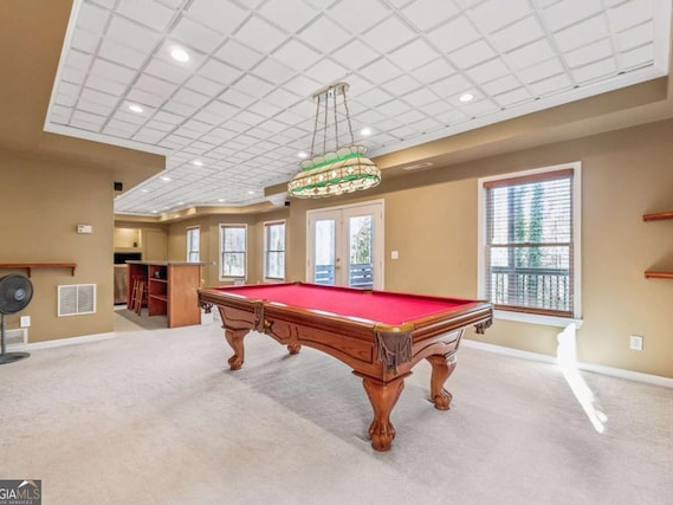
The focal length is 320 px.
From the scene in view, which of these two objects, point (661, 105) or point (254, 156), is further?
point (254, 156)

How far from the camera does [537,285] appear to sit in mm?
3681

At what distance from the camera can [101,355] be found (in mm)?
3879

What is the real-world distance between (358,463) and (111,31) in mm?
3154

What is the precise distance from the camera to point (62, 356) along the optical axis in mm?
3827

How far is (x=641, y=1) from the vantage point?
1.88m

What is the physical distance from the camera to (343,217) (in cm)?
592

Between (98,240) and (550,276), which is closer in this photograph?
(550,276)

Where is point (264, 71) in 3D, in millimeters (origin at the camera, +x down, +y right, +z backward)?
(-1493, -592, -2681)

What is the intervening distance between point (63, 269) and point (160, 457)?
371 cm

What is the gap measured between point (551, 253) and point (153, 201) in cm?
888

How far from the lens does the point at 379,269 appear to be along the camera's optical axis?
533 centimetres

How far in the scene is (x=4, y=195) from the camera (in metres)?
3.98

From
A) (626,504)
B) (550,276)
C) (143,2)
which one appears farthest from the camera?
(550,276)

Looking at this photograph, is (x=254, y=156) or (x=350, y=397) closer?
(x=350, y=397)

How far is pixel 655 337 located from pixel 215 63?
456 centimetres

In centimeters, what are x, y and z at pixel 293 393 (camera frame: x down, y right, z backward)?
(120, -36, -277)

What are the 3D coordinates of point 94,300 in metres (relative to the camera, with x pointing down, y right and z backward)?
(0.67, -3.37, -4.58)

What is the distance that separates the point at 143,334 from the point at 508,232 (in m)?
5.29

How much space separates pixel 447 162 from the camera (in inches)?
169

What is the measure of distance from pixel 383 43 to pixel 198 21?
1253mm

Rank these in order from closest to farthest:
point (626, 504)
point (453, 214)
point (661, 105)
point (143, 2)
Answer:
1. point (626, 504)
2. point (143, 2)
3. point (661, 105)
4. point (453, 214)

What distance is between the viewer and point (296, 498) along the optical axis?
1569mm
